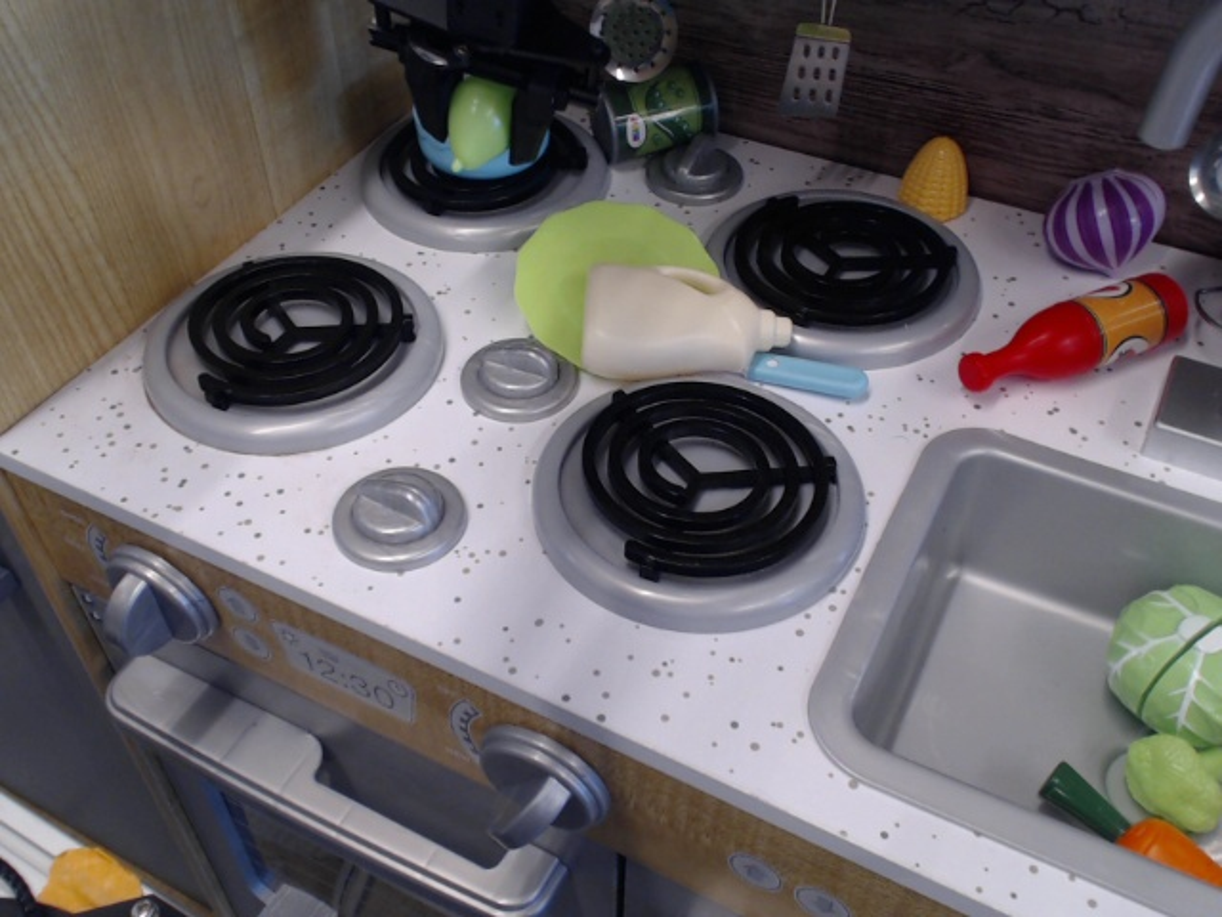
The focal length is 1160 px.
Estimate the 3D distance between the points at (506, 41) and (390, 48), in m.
0.062
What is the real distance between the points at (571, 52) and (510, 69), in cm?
3.1
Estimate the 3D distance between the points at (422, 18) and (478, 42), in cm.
2.5
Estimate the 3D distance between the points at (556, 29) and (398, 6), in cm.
6.5
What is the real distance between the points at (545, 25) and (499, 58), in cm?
2.6
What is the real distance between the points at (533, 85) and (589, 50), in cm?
2.7
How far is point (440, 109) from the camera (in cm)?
51.7
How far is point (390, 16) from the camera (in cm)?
48.5
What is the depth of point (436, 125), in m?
0.519
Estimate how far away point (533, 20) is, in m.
0.476
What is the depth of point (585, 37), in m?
0.475
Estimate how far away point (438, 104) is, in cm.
51.1
